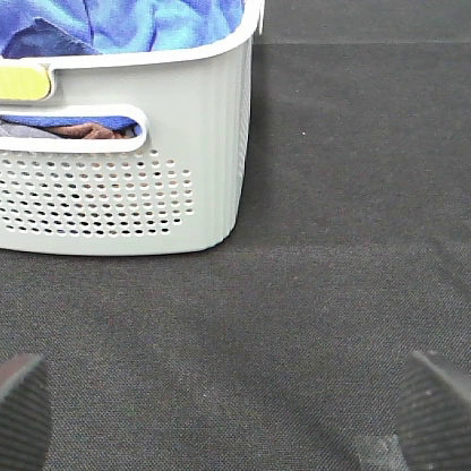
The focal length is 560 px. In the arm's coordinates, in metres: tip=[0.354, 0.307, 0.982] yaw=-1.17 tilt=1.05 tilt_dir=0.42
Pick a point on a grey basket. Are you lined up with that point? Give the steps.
Grey basket: pixel (92, 193)
Going straight down, the gripper lands: below the picture
Gap right in the picture ~ -0.097 m
Gap up in the picture ~ 0.235 m
Picture right, in the arm's axes = (cos(yaw), sin(yaw)) = (cos(-1.17), sin(-1.17)) = (0.390, -0.921)
Picture up, in the arm's axes = (-sin(yaw), cos(yaw)) = (0.921, 0.390)
Move = gap right * picture right + gap up * picture up = -0.097 * (0.390, -0.921) + 0.235 * (0.921, 0.390) = (0.179, 0.181) m
Target = tip + move = (0.354, 0.307) + (0.179, 0.181) = (0.533, 0.488) m
Distance to move = sqrt(0.179**2 + 0.181**2) = 0.255 m
Lined up (within 0.02 m)? 0.255 >= 0.02, so no
